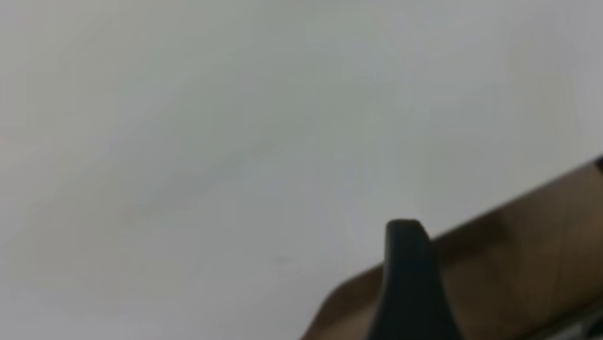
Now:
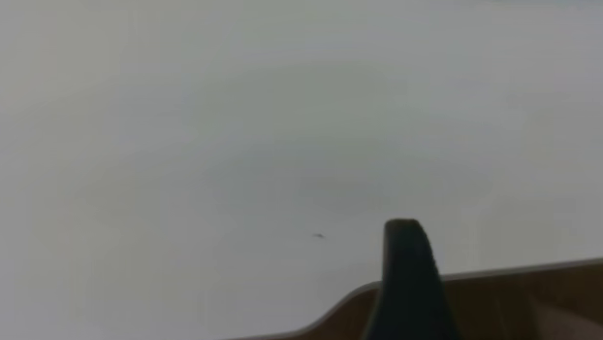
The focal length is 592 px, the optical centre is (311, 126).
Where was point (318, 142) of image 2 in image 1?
[256, 178]
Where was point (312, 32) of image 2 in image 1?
[214, 70]
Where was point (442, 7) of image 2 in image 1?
[324, 7]
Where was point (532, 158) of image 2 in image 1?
[442, 130]
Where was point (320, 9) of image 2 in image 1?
[213, 44]
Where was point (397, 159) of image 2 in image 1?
[330, 170]
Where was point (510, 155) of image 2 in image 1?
[423, 133]
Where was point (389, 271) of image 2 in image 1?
on the gripper
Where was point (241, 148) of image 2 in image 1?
[189, 207]
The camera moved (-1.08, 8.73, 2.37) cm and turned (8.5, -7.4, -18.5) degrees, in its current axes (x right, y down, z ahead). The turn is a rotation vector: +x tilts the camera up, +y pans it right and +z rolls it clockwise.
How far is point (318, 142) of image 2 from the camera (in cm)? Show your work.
In image 1: (256, 178)
Lens distortion: small
With the camera's turn undone = (256, 178) rotated by (-8.5, 7.4, 18.5) degrees = (303, 258)
Shift in y = 258 - 142 = 116 px
Pixels from centre = 258 - 126 = 132 px
Depth = (focal length * move down - pixels from centre * move ahead) / shift = (592 * 8.73 - 132 * 2.37) / 116 = (5168.16 - 312.84) / 116 = 4855.32 / 116 = 41.9 cm
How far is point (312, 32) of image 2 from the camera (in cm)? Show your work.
In image 1: (214, 70)
Lens distortion: small
With the camera's turn undone = (214, 70) rotated by (-8.5, 7.4, 18.5) degrees = (299, 142)
Shift in y = 142 - 32 = 110 px
Pixels from centre = 142 - 126 = 16 px
Depth = (focal length * move down - pixels from centre * move ahead) / shift = (592 * 8.73 - 16 * 2.37) / 110 = (5168.16 - 37.92) / 110 = 5130.24 / 110 = 46.6 cm
